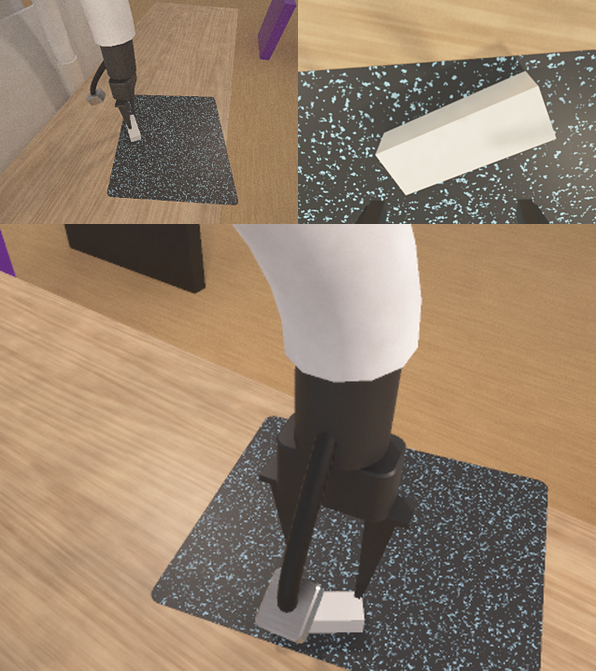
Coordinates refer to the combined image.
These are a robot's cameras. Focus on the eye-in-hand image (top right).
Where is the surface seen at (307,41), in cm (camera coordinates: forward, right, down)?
(12.2, -6.6, -3.3)

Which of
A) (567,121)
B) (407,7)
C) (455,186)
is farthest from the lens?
(455,186)

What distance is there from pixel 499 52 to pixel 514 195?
3.73 inches

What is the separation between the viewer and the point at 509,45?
123 mm

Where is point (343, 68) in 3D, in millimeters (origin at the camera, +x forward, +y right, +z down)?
(128, -52, -22)

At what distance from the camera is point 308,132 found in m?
0.144

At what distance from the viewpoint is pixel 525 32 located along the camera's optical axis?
0.394 feet

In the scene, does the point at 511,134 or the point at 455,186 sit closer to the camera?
the point at 511,134

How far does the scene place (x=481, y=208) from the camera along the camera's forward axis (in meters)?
0.172

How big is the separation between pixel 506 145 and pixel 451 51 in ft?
0.174

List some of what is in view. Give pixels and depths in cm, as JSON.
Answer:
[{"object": "block", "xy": [467, 134], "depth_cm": 12.2}]

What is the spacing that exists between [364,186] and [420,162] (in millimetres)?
57

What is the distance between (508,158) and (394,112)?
72 mm

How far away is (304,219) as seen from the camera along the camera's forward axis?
0.177 meters

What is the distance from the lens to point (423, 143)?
12.4cm

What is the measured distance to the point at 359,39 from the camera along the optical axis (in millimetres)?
121

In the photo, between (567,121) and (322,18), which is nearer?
(322,18)

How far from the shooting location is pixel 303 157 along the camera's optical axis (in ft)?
0.499
